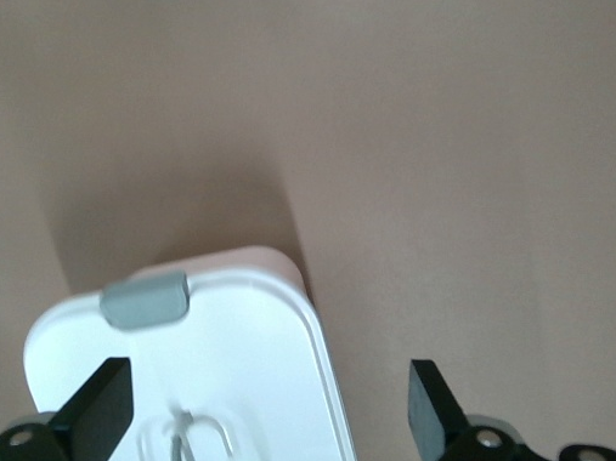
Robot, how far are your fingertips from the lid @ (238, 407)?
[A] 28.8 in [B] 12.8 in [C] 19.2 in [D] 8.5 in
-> D
